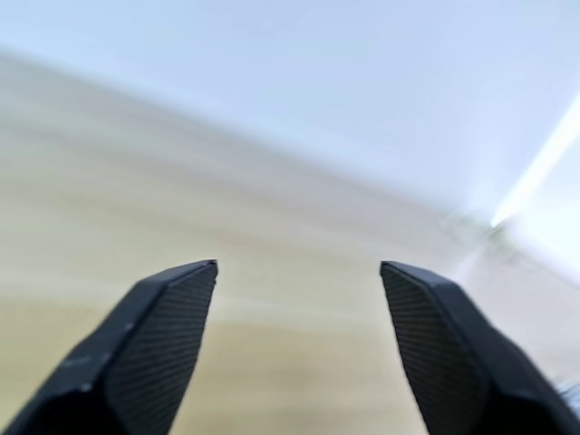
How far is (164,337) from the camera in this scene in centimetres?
6.8

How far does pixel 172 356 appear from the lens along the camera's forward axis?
72mm

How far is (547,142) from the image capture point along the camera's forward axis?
789 millimetres

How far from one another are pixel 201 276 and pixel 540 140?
3.470 ft

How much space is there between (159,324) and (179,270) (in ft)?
0.061

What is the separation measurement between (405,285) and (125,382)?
72 mm

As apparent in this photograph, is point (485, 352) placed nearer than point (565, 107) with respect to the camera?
Yes

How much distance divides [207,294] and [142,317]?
34mm

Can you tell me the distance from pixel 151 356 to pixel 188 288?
0.022 m

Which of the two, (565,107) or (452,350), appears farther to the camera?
(565,107)

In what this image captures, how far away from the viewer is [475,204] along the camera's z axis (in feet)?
2.769

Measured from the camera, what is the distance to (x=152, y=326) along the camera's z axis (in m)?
0.063

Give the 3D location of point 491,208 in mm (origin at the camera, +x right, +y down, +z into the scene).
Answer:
(622, -89, 863)

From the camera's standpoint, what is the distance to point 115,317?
60 millimetres

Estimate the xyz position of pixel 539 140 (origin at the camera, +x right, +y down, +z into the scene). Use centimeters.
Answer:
(70.8, -27.7, 78.5)

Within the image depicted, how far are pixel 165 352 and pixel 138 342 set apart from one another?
0.012 m

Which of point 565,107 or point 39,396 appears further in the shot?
point 565,107

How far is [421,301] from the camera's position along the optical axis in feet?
0.232

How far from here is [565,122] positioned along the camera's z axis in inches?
30.15

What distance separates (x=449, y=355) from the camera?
0.193 ft

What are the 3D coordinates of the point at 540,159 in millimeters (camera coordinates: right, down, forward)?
(726, -227, 803)
